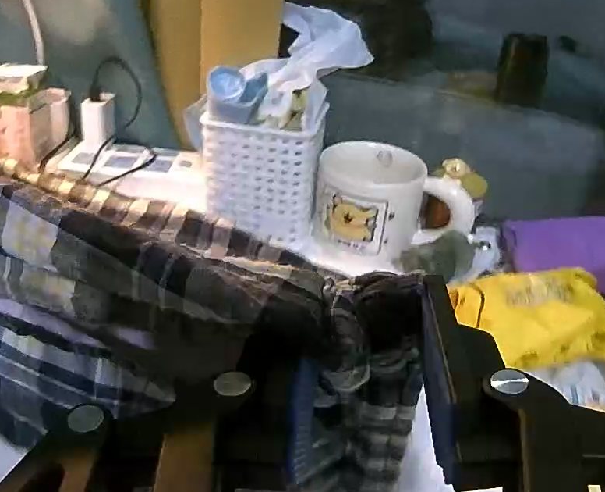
1. Is it the case that the spot at x=99, y=66 lies farther from the camera than the spot at x=329, y=336? (Y/N)
Y
2. Relative to the camera, is the spot at x=354, y=169 farther off than the spot at x=558, y=80? (Y/N)
N
3. Quick one: depth of the spot at x=320, y=45?
42.3 centimetres
4. Estimate the distance that separates the spot at x=329, y=336 and the spot at x=558, y=80.
63.5 centimetres
5. What's the distance from my viewpoint to the spot at x=572, y=251?
40.2 centimetres
6. How long would a straight line from the spot at x=572, y=251 to the spot at x=99, y=66 be?
51.9 centimetres
7. Please verify whether the lens is less than 24 centimetres from the spot at x=157, y=49. (Y/N)
N
